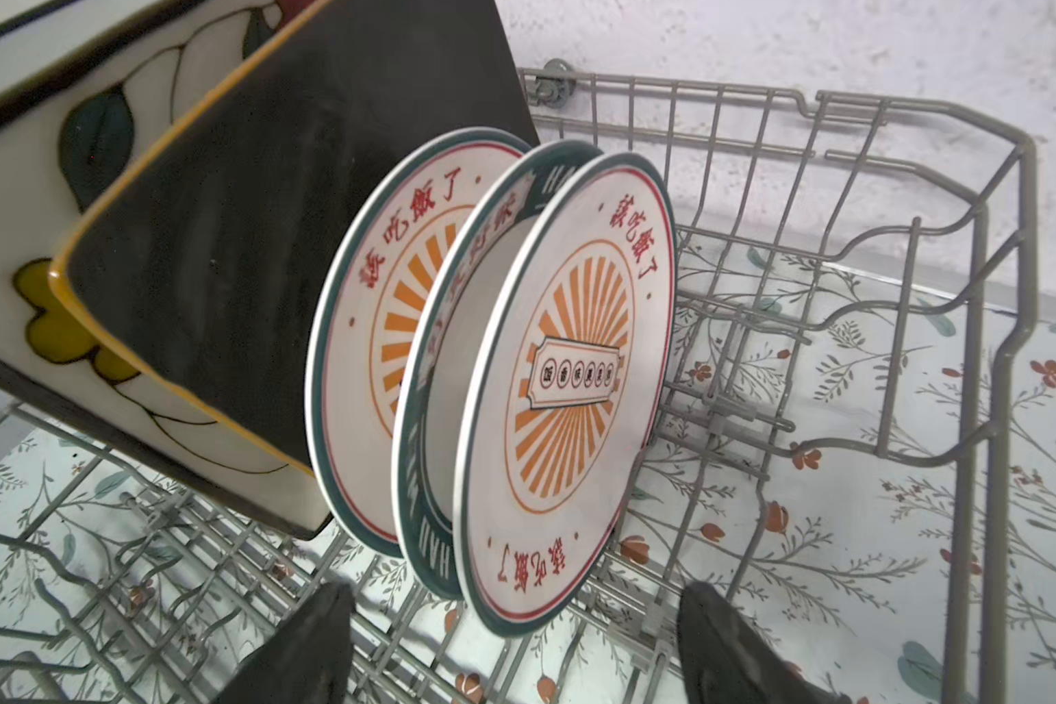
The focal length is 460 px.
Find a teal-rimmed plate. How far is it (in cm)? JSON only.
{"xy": [579, 330], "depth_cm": 17.9}
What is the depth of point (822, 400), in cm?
27.2
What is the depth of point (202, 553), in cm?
28.5
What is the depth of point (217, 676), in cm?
24.4
